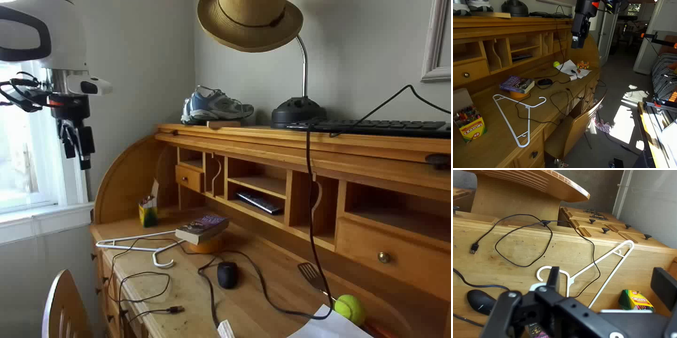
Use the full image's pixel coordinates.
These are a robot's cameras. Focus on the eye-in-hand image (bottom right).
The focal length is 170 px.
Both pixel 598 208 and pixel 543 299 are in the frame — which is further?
pixel 598 208

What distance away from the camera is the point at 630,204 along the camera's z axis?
41.69 inches

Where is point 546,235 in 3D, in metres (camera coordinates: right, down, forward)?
(-0.054, -0.055, 0.504)

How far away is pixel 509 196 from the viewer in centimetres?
58.5

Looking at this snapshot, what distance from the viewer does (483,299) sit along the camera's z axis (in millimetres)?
514

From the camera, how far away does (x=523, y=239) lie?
494 mm

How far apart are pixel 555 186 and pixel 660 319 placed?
17.22 inches

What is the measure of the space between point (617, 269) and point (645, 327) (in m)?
0.534

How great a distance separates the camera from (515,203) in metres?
0.594

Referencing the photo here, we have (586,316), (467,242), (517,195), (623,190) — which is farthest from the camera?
(623,190)

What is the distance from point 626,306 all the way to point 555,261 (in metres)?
0.322

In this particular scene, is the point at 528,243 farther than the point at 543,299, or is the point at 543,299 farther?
the point at 528,243

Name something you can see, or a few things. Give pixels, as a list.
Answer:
- book (538,331)

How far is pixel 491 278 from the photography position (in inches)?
20.50

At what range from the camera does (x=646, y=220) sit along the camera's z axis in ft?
2.903

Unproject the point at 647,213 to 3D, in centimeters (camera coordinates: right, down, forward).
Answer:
(43.7, -21.4, 88.6)

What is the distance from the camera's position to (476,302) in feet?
1.668

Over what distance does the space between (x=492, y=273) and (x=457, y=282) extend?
99mm
